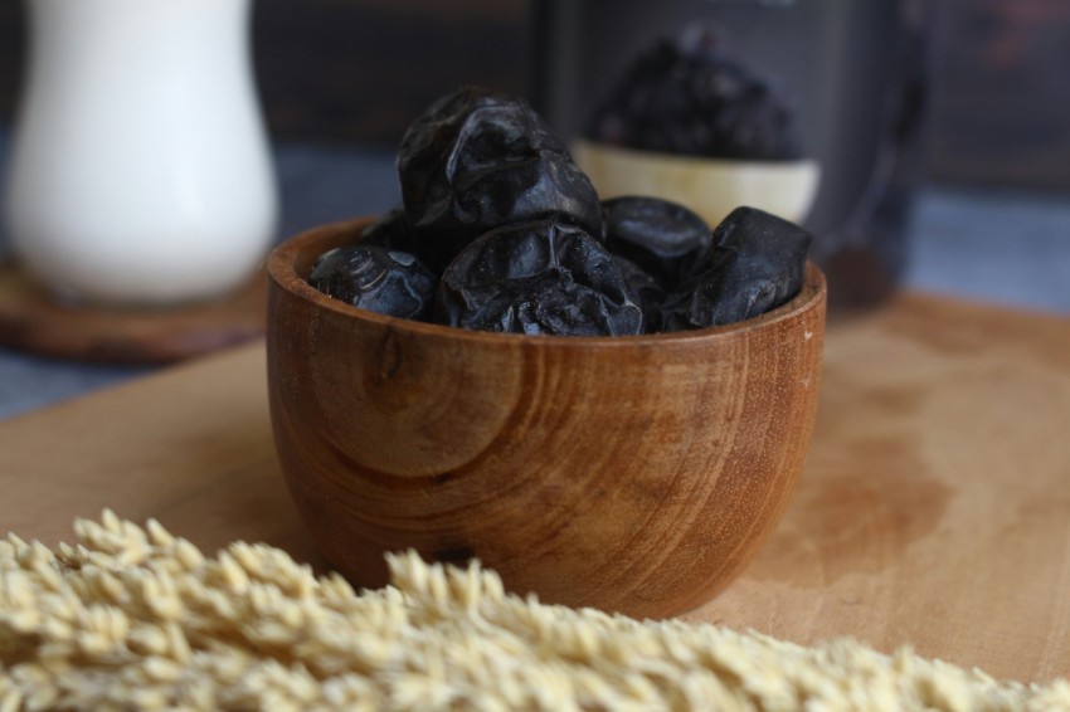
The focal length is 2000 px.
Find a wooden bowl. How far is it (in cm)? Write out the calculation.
Location: (539, 440)
Edge pixels: (271, 414), (799, 467)
Size in the image = √((799 - 271)² + (467 - 414)²) = 531 px
True size ≈ 9.4 cm
Distance from the camera = focal length · true size / size in the image = 2000 · 9.4 / 531 = 35.4 cm
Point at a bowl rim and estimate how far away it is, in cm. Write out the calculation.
Location: (426, 328)
Edge pixels: (271, 279), (818, 306)
Size in the image = √((818 - 271)² + (306 - 279)²) = 548 px
True size ≈ 10.1 cm
Distance from the camera = focal length · true size / size in the image = 2000 · 10.1 / 548 = 36.9 cm
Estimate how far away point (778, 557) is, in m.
0.414
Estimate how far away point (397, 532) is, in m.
0.361
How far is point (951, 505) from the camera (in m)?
0.448
